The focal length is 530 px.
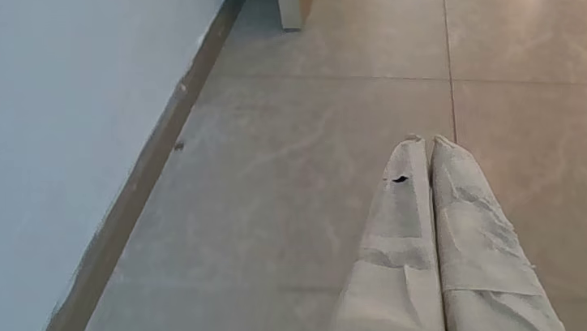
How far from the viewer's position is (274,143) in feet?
3.78

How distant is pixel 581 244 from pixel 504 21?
0.81 metres

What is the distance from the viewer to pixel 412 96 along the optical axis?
1227 mm

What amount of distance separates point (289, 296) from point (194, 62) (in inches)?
26.24

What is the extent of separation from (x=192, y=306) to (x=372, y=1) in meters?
1.09

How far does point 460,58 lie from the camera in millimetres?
1324

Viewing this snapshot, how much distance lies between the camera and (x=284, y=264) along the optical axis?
91.5 cm

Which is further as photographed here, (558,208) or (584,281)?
(558,208)

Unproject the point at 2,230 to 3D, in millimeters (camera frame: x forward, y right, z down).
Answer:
(713, -356, 82)

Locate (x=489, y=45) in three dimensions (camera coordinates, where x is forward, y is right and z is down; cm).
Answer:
(135.7, 52.4, -32.1)

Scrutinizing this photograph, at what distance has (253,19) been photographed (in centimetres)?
155.7

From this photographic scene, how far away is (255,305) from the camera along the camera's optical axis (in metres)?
0.86

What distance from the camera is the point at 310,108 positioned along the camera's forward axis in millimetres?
1228

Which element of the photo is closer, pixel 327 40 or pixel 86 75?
pixel 86 75

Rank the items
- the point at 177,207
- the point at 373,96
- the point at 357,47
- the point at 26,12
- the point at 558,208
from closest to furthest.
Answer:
the point at 26,12 → the point at 558,208 → the point at 177,207 → the point at 373,96 → the point at 357,47

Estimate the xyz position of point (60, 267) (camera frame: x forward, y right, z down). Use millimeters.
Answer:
(824, -334, 150)

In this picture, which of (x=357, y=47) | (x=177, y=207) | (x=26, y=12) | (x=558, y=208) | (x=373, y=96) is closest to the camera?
(x=26, y=12)

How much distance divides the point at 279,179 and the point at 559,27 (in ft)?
3.08

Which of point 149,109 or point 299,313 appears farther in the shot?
point 149,109

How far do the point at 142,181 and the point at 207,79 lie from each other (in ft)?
1.29

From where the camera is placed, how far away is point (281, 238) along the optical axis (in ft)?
3.14

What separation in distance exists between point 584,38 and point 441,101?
20.16 inches

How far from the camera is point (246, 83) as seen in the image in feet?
4.36
